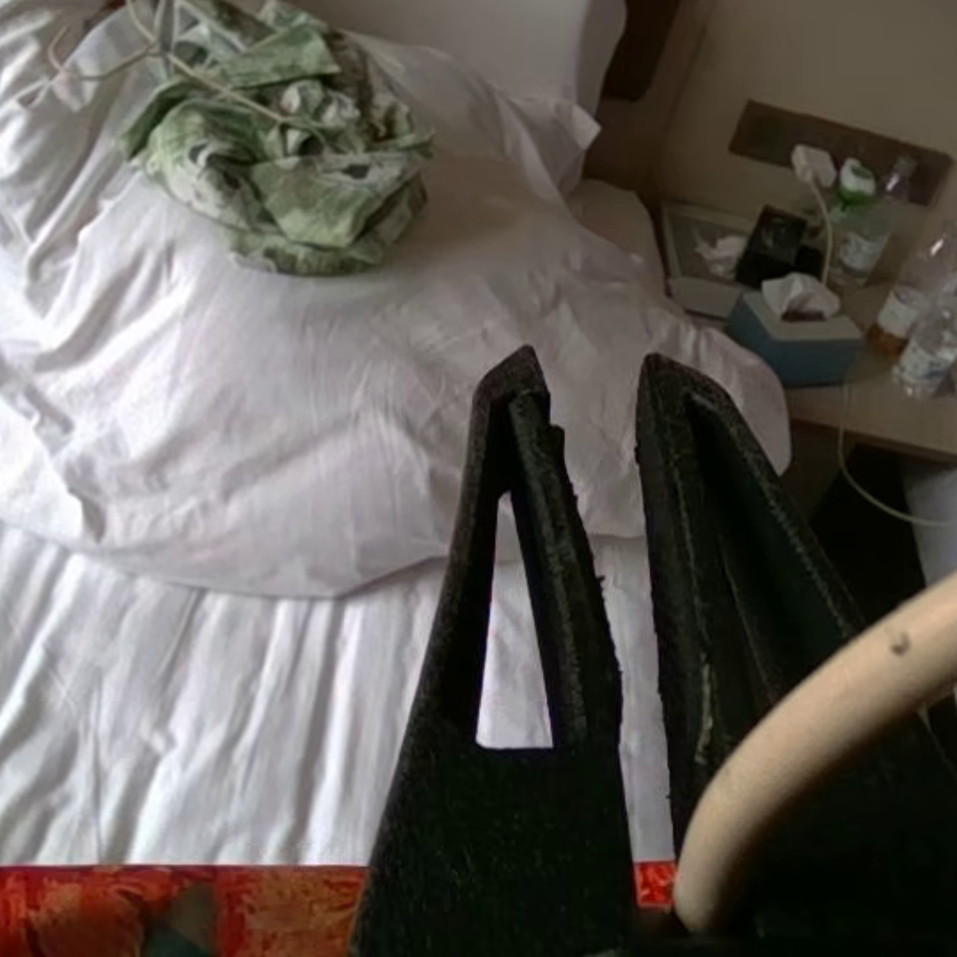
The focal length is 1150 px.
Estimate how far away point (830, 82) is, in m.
1.718
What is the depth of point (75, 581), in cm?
101.4
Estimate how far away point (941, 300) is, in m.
1.735
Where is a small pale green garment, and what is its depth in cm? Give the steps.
Location: (306, 180)
Endpoints: (155, 24), (397, 240)
Size in pixels = √((397 − 155)² + (240 − 24)²) = 324 px
Actual size ≈ 28.7 cm
Distance = focal length × actual size / size in pixels = 1150 × 28.7 / 324 = 101.9 cm
